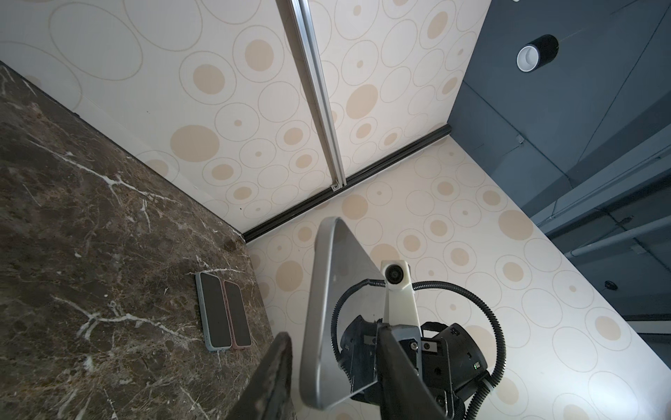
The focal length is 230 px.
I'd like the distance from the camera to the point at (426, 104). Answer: 81.4 cm.
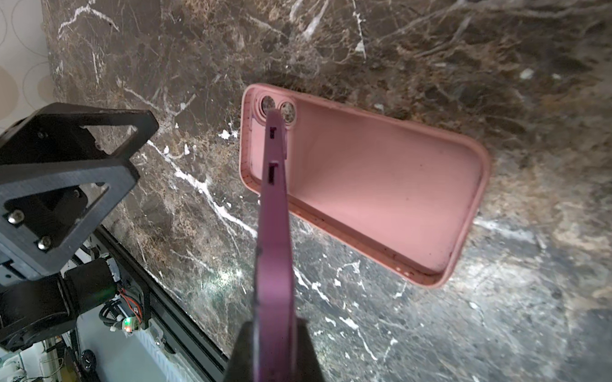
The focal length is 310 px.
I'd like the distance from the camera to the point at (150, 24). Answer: 27.2 cm.
